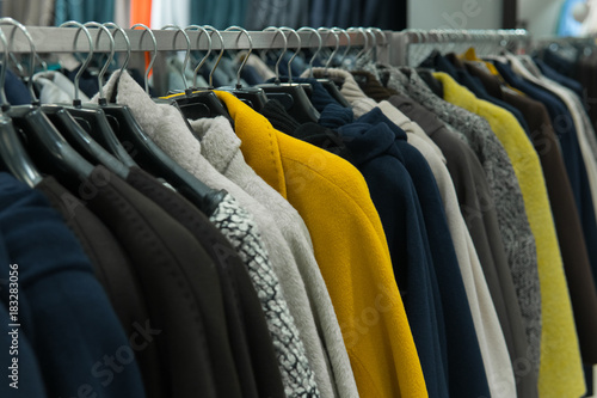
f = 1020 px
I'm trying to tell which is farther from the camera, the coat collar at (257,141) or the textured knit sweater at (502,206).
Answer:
the textured knit sweater
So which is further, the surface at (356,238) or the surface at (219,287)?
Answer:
the surface at (356,238)
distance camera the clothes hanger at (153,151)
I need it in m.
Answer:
1.36m
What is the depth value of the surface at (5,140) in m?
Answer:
1.23m
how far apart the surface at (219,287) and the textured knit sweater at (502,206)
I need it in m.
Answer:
0.88m
